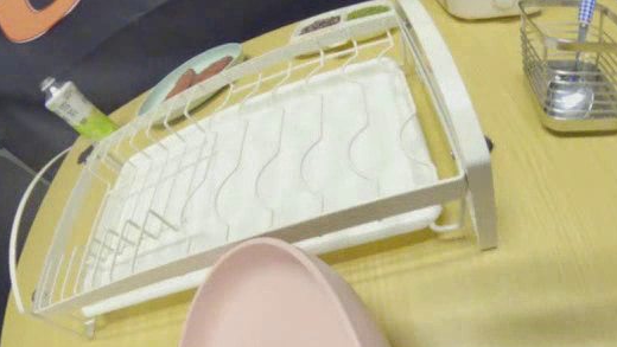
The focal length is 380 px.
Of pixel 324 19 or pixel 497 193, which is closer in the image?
pixel 497 193

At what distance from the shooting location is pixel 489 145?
270mm

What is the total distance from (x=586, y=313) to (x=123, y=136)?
505 millimetres

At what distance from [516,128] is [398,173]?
10.7 centimetres

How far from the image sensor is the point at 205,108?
54.7cm

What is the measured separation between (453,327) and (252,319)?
0.388 feet

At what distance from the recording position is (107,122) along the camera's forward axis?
2.040 ft

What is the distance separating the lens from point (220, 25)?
0.740 meters

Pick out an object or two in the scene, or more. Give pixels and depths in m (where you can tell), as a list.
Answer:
- green-tipped tube (77,108)
- patterned dish (188,78): 0.647 m
- small wire basket (581,66)
- white wire dish rack (265,167)
- small tray (345,15): 0.582 m

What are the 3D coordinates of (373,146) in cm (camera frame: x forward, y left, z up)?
(32.1, -5.3, 2.7)

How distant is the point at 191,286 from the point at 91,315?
0.484ft

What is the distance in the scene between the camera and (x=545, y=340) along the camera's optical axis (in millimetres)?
154

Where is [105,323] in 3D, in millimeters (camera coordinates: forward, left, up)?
(346, 234, -159)

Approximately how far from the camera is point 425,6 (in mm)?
545

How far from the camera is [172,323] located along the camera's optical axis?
29.3 cm

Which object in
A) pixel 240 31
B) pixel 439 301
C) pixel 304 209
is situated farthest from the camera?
pixel 240 31

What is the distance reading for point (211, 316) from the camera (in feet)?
0.736

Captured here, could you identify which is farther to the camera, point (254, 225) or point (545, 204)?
point (254, 225)
